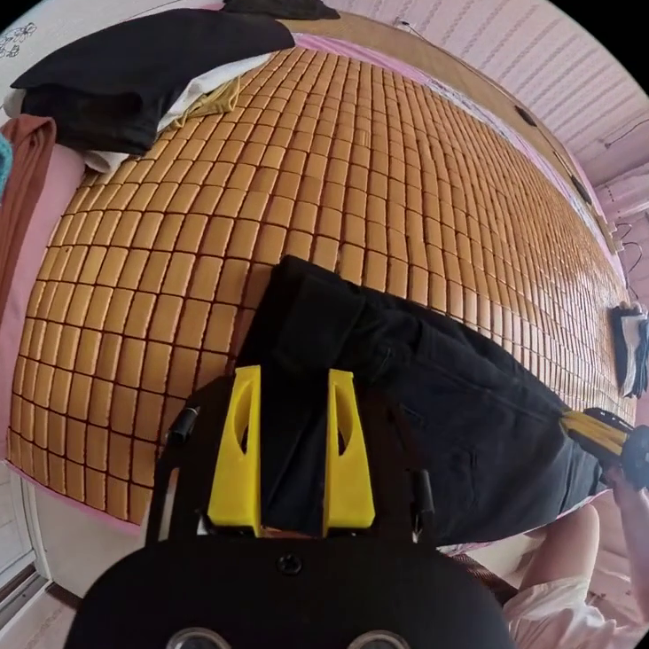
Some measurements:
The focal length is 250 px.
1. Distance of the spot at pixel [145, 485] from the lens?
0.149 meters
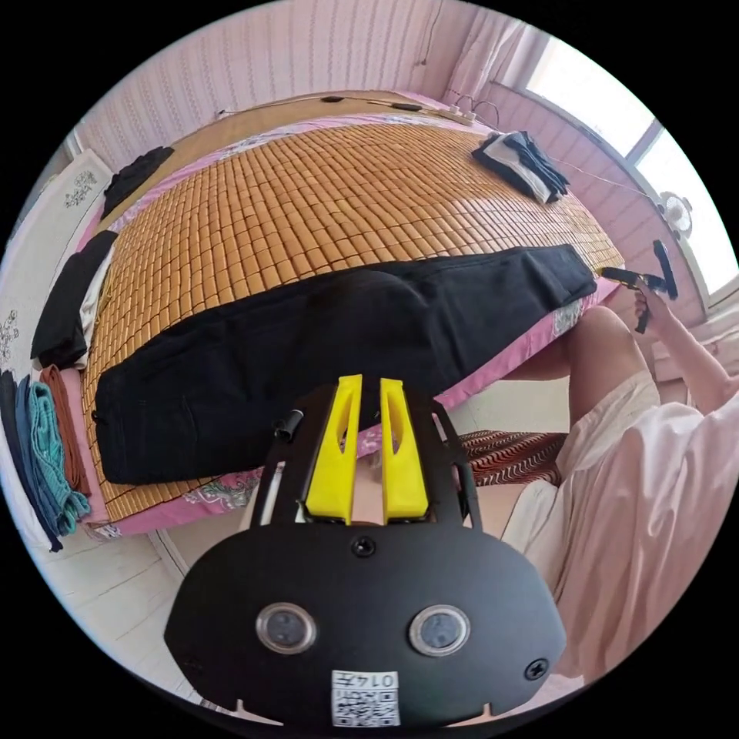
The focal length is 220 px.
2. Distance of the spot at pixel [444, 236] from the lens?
0.346 meters
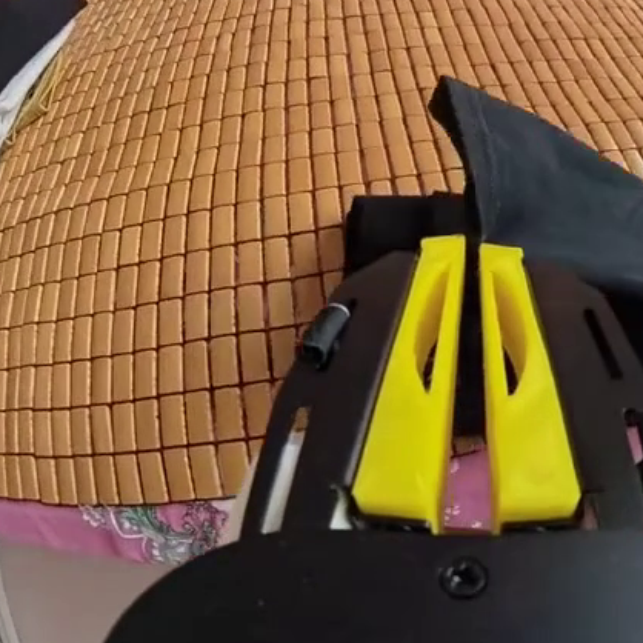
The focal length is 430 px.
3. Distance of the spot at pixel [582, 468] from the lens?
0.061 meters
